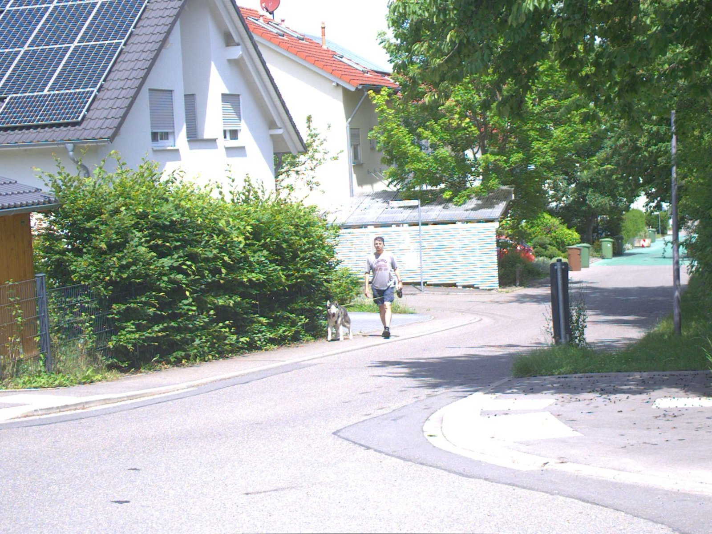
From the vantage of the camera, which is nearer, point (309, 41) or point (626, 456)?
point (626, 456)

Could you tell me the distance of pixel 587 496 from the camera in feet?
28.3

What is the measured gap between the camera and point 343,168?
5130cm

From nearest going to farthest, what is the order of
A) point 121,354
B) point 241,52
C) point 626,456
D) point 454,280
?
point 626,456, point 121,354, point 241,52, point 454,280

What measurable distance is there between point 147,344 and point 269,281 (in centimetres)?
470

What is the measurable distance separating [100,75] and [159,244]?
10374mm

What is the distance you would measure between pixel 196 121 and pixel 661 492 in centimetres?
2431

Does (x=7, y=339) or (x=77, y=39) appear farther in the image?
(x=77, y=39)

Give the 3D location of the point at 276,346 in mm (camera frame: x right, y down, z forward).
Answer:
(-1239, 1236, 23840)

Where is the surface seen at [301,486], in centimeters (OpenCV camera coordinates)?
(-33, 131, 917)

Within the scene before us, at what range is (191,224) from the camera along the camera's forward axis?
20150 millimetres

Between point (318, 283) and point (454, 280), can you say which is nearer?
point (318, 283)

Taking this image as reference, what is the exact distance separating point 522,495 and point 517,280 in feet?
141

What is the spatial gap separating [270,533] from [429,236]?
132 feet

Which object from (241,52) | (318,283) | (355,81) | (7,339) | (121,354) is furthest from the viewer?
(355,81)

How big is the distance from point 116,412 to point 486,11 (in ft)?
18.0

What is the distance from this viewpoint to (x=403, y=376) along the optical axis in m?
18.3

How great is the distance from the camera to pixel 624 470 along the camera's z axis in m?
9.31

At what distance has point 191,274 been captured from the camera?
785 inches

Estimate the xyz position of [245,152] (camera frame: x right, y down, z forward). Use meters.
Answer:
(-2.53, -2.62, 35.04)

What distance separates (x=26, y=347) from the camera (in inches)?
633

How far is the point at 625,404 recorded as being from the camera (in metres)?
13.1

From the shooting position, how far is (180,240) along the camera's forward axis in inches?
788
